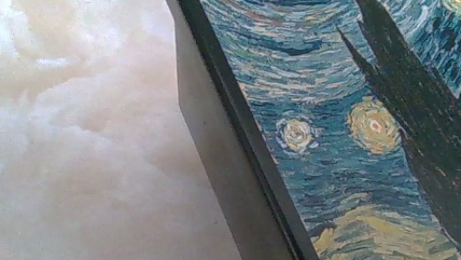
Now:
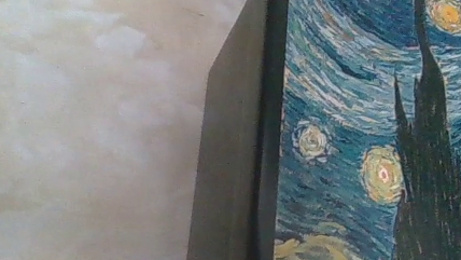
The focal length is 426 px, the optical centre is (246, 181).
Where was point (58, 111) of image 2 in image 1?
[115, 6]
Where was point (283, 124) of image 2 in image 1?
moved
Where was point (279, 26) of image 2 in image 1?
moved
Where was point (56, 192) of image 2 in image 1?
[113, 63]
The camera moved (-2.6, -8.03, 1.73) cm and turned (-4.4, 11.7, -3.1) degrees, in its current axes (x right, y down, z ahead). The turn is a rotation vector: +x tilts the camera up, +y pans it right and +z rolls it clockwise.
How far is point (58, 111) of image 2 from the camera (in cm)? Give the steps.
Match in image 1: (115, 6)
Lens distortion: small
With the camera's turn undone = (115, 6) rotated by (4.4, -11.7, 3.1) degrees = (17, -62)
Shift in y = -62 - 111 = -173 px
Pixels from centre = -62 - 181 = -243 px
Depth = (focal length · move down - pixels from centre · move ahead) / shift = (426 · (-8.03) - (-243) · 1.73) / (-173) = (-3420.78 - (-420.39)) / (-173) = -3000.39 / (-173) = 17.3 cm
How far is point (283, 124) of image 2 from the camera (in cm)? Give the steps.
Match in image 1: it moved, so can't triangulate
Depth ≈ 10.5 cm
